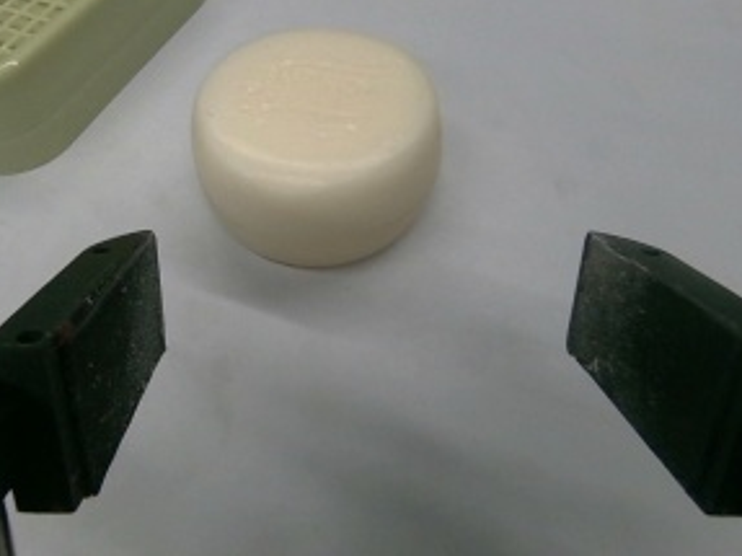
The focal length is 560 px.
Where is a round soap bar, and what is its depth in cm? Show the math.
Location: (316, 146)
Edge pixels: (192, 148), (440, 148)
Apparent size = 440 - 192 = 248 px
Actual size: about 6.2 cm
Distance from the camera = focal length * actual size / apparent size = 560 * 6.2 / 248 = 14.0 cm
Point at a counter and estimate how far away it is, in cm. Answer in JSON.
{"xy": [611, 91], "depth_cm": 19.3}
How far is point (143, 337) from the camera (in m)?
0.091
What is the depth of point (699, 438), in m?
0.072
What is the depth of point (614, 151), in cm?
17.8
